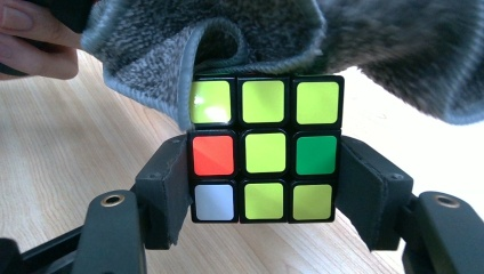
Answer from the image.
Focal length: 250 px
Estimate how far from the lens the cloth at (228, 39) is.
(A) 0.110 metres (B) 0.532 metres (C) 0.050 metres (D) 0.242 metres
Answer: (A)
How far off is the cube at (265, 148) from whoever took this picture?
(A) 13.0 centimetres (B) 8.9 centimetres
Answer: (B)
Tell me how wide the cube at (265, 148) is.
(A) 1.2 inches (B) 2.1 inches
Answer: (B)
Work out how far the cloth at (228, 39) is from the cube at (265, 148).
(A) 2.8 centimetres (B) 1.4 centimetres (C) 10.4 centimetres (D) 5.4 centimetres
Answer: (D)
